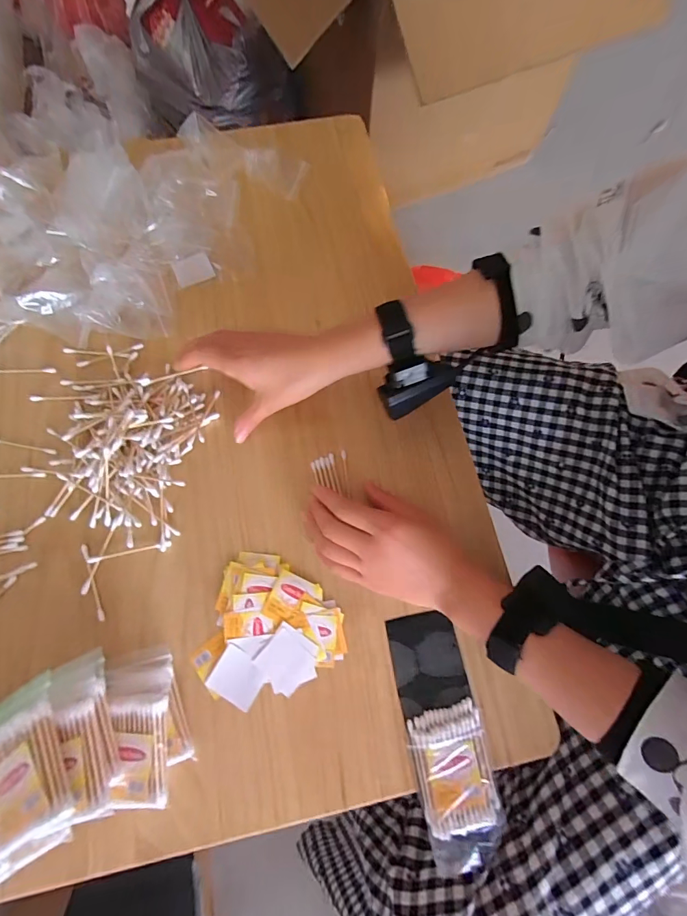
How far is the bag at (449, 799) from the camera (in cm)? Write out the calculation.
Edges: (436, 709), (475, 871)
True size: about 13.3 cm
Apparent size = sqrt((475 - 436)^2 + (871 - 709)^2) = 167 px
Focal length: about 400 px
Depth = focal length * true size / apparent size = 400 * 13.3 / 167 = 31.9 cm
